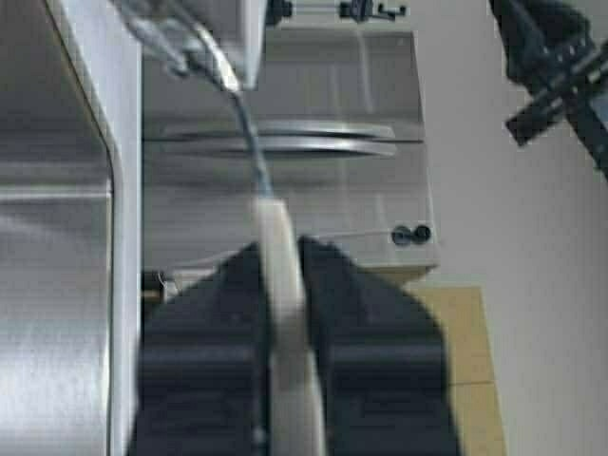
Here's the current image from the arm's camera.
**Question:** how far away is point (4, 328) from the camera in this shot
Answer in metres. Digits only.
**Answer:** 0.66

**Question:** Which one is more in the foreground, point (381, 224) or point (14, 367)?
**Answer:** point (14, 367)

**Question:** Who's closer to the camera, point (0, 306) or point (398, 200)?
**Answer:** point (0, 306)

